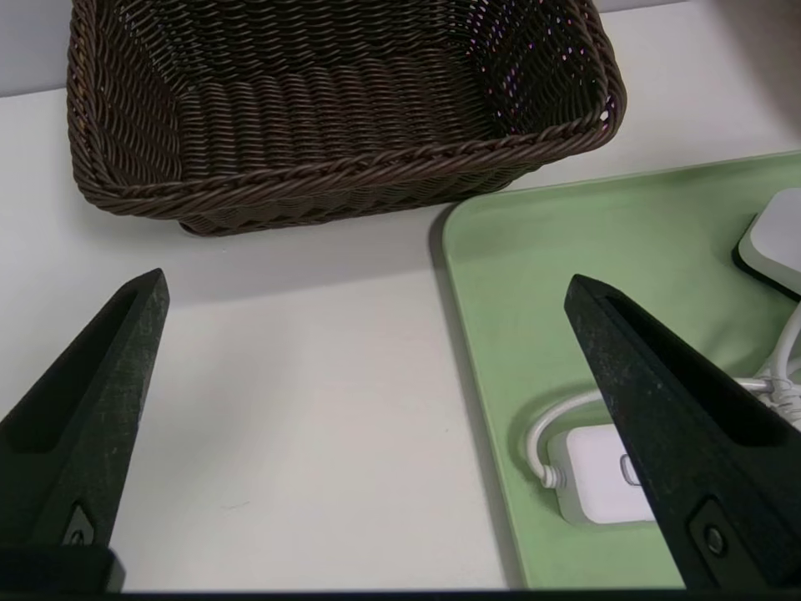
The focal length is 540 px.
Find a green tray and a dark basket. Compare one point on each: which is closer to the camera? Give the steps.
Green tray: pixel (642, 230), depth ≈ 35.8 cm
Dark basket: pixel (275, 113), depth ≈ 40.2 cm
Comparison: 35.8 < 40.2
Answer: green tray
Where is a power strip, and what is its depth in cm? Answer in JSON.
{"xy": [602, 493], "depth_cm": 26.8}
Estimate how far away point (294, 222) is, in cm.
36.8
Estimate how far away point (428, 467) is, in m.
0.309
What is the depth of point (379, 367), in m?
0.334
